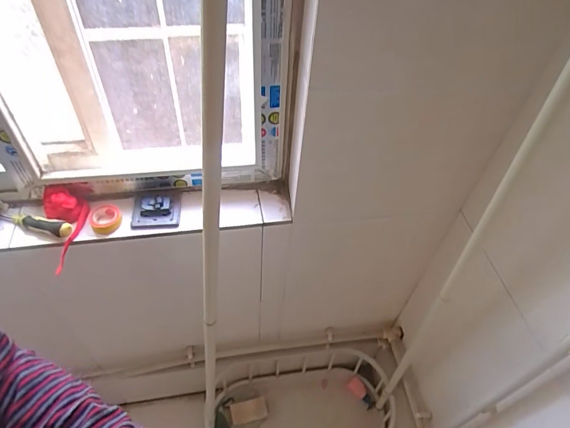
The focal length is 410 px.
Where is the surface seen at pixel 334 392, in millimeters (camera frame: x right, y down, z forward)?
(168, 603, 1390)

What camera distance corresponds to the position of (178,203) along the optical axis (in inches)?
32.32

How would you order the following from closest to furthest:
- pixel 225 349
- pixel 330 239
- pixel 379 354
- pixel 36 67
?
pixel 36 67, pixel 330 239, pixel 225 349, pixel 379 354

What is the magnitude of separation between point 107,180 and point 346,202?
0.45 meters

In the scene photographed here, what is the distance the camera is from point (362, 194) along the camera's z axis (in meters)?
0.75

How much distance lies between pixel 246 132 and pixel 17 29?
397mm

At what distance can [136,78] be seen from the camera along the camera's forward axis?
0.65 m

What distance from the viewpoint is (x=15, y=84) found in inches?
28.46

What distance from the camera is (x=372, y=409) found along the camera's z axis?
1.34 m

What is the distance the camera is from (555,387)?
0.65m

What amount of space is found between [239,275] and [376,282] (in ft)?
1.18

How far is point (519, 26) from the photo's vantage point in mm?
470

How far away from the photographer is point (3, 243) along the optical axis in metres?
0.75

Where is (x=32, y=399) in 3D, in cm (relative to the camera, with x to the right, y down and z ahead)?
(-21.0, 15.4, 34.1)

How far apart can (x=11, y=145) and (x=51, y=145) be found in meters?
0.11

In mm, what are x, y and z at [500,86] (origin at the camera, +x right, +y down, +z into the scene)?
(314, -186, 598)

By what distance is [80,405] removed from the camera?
0.34 meters

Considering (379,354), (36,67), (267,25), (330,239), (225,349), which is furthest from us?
(379,354)

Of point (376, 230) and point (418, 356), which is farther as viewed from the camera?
point (418, 356)

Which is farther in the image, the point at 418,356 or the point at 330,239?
the point at 418,356

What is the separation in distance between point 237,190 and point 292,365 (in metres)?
0.84

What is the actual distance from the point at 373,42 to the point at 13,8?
22.07 inches

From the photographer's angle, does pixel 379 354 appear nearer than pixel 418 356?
No
